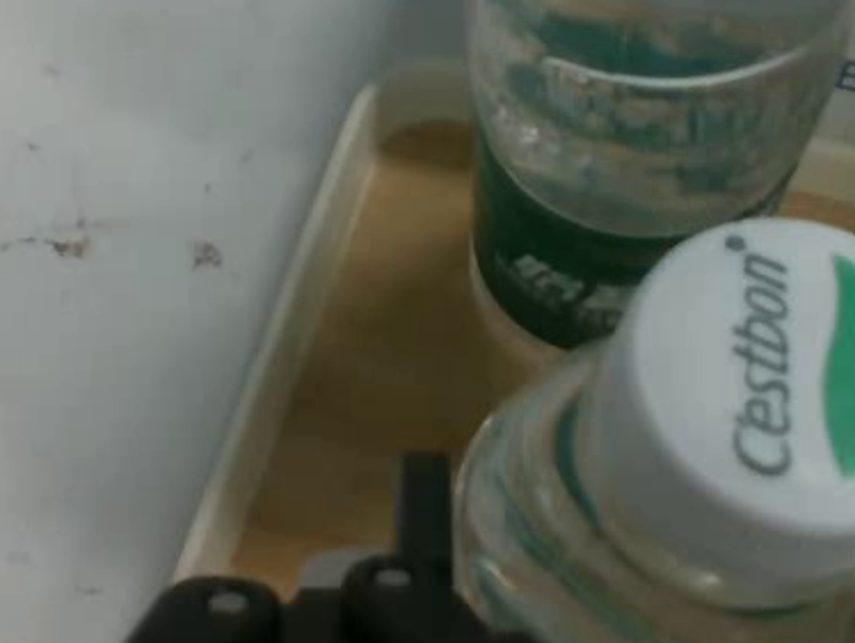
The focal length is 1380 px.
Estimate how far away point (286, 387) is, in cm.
32.7
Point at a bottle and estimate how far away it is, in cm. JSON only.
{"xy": [661, 17], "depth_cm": 19.9}
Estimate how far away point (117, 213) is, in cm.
35.4
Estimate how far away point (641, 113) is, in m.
0.217
